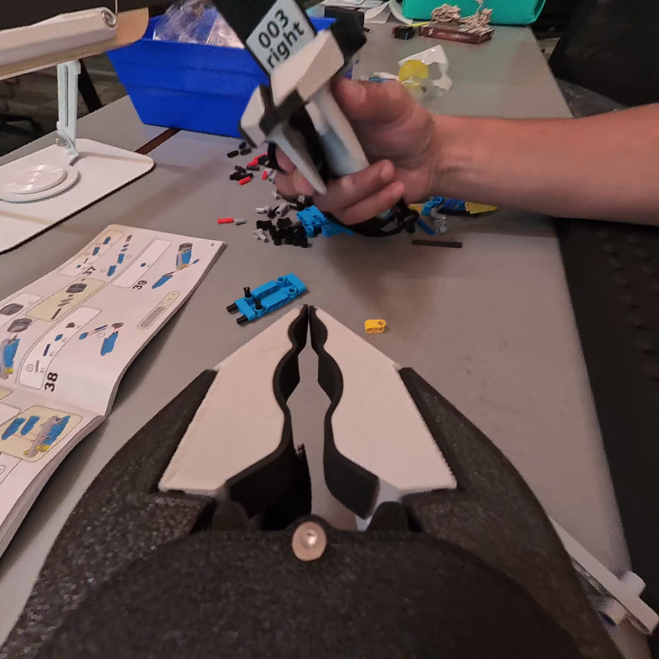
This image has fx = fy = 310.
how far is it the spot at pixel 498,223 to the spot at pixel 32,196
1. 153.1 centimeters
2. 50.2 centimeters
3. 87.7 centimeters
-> 2. 50.2 centimeters
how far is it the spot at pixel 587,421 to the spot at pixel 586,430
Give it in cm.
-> 0.8 centimeters
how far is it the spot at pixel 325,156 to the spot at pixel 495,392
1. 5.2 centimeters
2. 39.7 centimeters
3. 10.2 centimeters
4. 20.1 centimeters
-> 4. 20.1 centimeters
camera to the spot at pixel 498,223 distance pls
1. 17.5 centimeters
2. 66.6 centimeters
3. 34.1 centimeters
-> 3. 34.1 centimeters
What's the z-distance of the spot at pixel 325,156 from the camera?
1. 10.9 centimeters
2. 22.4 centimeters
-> 2. 22.4 centimeters
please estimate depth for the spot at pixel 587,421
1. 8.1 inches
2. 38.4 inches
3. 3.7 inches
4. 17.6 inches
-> 1. 8.1 inches
